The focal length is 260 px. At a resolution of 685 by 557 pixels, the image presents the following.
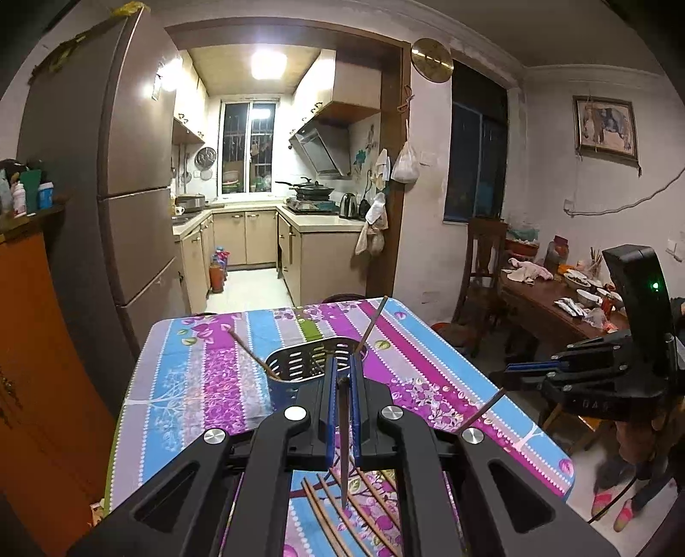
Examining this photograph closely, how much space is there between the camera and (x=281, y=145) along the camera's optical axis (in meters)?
3.135

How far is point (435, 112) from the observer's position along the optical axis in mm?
1374

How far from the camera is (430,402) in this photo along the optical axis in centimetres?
47.1

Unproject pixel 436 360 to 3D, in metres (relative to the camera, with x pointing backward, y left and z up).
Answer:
(-0.594, -0.228, -0.165)

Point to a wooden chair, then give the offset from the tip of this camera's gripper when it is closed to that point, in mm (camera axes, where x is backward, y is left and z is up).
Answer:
[484, 266], offset (-1822, -1183, 247)

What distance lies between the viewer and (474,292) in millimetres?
1965

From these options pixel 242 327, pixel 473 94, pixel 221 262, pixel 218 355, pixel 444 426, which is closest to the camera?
pixel 444 426

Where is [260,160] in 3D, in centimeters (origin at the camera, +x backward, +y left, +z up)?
(-321.1, 111.5, 182.5)

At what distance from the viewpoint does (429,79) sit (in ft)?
4.123

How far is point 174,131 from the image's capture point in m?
1.772

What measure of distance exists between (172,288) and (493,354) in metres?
2.138

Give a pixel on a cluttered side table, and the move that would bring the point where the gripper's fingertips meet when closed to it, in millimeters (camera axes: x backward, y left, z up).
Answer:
[557, 300], offset (-804, -1015, -4)

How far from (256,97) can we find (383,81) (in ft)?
7.293

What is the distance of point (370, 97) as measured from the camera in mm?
1473

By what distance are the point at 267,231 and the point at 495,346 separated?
272.4 centimetres

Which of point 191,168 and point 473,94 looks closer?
point 473,94

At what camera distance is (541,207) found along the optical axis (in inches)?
66.74

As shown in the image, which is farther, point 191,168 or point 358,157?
point 191,168

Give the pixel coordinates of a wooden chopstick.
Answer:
(343,441)

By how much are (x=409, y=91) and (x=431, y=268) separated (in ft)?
4.103
